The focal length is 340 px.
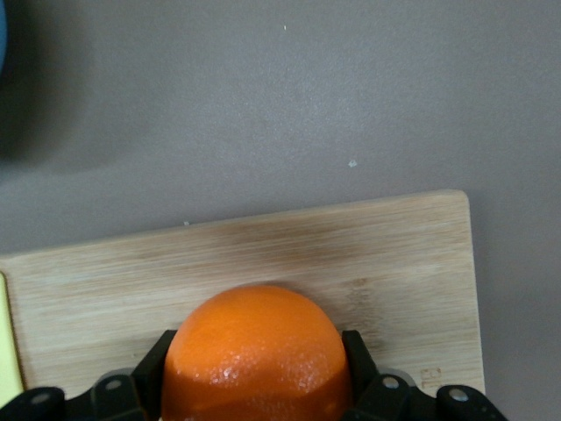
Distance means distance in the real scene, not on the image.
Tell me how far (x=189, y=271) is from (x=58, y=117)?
101mm

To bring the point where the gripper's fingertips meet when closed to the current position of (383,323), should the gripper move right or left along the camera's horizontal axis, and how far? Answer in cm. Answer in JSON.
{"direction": "right", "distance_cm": 5.8}

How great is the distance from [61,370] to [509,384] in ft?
0.758

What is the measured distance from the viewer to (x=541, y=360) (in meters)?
0.178

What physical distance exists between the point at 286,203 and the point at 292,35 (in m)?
0.081

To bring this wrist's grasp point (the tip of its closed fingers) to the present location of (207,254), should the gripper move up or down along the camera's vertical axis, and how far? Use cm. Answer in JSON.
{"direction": "up", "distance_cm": 4.3}

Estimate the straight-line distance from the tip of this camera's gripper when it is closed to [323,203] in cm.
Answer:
7.4

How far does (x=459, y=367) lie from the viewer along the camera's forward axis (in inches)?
6.50

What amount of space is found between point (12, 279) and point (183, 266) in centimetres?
8.4

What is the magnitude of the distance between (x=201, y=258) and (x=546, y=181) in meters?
0.174

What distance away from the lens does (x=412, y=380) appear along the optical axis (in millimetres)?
118

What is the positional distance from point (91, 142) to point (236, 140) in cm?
7.3

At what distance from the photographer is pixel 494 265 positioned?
0.173 meters

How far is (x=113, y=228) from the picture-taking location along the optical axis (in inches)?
6.81

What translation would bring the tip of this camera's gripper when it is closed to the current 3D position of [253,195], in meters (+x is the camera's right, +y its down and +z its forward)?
(-0.004, -0.072, 0.006)

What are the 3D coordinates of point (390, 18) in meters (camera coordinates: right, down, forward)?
(0.051, -0.093, 0.161)

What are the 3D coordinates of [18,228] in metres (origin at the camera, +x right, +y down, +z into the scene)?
(-0.136, 0.007, 0.174)

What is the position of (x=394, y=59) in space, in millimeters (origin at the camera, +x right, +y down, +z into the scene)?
(53, -75, 163)

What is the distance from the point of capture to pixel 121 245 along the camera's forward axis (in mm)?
161

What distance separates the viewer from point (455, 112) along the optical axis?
0.165 metres

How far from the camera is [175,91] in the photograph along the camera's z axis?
0.166 m

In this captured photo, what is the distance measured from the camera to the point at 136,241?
16.0 cm
